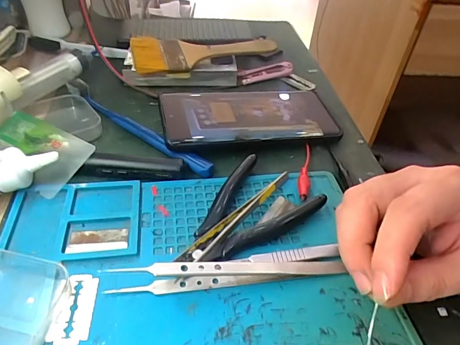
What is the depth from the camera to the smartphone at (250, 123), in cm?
34.4
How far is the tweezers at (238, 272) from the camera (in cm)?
22.7
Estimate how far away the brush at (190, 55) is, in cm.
40.8
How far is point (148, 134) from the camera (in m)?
0.33
